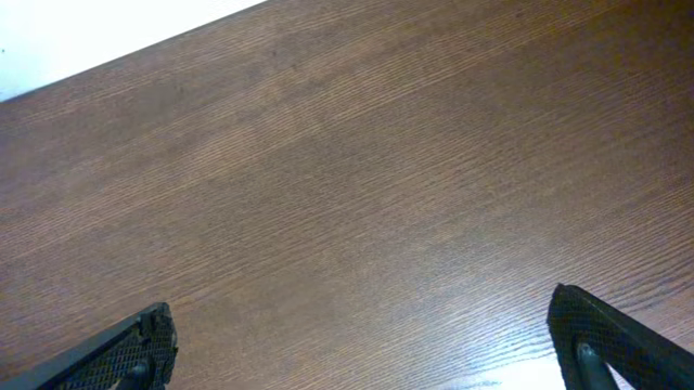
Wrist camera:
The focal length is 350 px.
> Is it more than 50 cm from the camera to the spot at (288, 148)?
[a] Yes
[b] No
b
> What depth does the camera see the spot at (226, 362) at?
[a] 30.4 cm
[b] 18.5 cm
a
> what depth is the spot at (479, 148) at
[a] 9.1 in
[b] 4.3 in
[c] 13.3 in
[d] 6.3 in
c
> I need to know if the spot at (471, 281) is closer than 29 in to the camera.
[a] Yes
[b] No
a
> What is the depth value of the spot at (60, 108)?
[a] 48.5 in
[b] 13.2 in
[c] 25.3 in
b
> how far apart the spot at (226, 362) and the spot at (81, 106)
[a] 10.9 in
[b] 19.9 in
a
